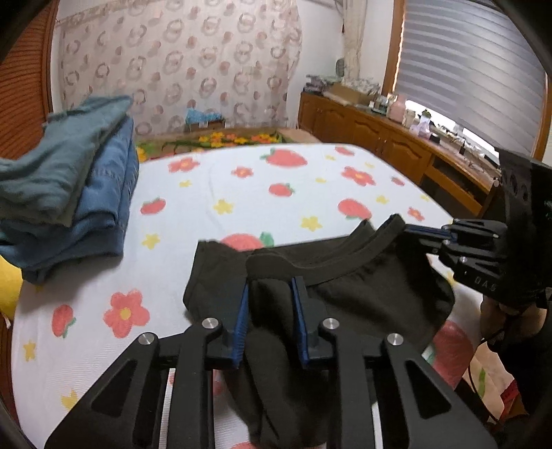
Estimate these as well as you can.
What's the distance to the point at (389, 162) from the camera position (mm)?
1302
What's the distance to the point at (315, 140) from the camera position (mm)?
1339
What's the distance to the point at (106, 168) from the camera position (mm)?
154
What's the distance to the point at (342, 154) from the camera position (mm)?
416
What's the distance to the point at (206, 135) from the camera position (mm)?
1172
